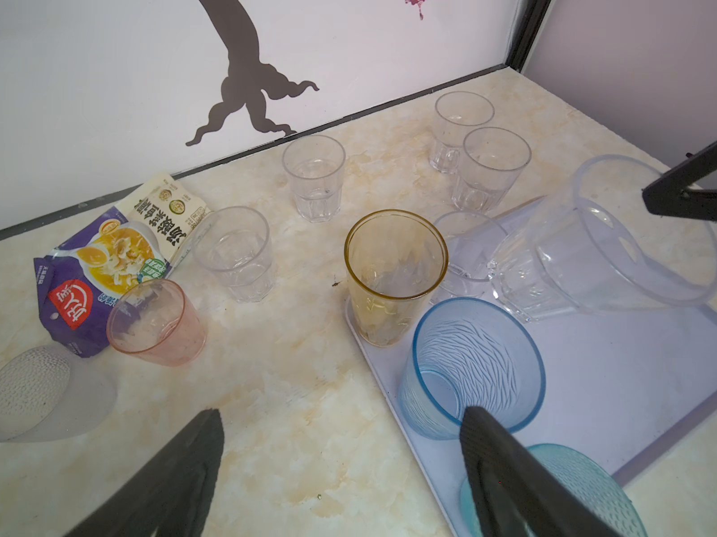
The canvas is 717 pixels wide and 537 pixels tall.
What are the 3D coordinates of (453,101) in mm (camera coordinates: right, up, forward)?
(146, 243, 468)

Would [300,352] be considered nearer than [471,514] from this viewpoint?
No

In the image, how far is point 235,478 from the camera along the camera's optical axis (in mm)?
285

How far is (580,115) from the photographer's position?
1.909ft

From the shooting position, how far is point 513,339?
22.4 cm

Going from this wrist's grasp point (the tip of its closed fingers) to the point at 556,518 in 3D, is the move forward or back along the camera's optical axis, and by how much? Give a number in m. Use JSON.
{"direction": "back", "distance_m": 0.035}

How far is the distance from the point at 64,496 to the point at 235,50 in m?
0.549

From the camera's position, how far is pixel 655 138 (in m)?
0.571

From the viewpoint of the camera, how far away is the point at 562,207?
0.651 feet

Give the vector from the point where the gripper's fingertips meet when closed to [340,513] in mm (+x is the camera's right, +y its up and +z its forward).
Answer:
(-10, -156, 180)

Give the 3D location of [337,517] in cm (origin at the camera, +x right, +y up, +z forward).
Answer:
(-2.0, -20.5, 27.4)

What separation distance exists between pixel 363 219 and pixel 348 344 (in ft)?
0.502

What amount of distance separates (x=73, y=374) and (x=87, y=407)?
3.9 centimetres

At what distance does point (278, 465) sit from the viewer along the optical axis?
0.291m

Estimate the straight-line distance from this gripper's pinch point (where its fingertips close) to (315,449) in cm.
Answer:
23.8

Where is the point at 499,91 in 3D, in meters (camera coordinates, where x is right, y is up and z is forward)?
(0.286, 0.340, 0.621)

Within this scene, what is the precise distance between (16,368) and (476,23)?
868mm

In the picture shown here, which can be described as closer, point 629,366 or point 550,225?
point 550,225

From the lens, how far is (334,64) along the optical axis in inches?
20.96

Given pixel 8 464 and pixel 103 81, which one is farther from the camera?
pixel 103 81

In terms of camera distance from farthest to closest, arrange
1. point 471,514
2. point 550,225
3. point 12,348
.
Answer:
point 12,348
point 471,514
point 550,225

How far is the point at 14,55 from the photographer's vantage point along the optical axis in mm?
324

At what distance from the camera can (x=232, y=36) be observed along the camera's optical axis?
0.427m

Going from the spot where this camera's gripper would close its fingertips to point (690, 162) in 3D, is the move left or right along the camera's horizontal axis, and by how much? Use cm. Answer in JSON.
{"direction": "right", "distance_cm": 18.1}

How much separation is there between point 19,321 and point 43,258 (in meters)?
0.079

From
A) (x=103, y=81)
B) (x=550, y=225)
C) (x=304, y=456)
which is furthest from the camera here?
(x=103, y=81)

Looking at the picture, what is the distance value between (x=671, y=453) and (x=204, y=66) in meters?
0.698
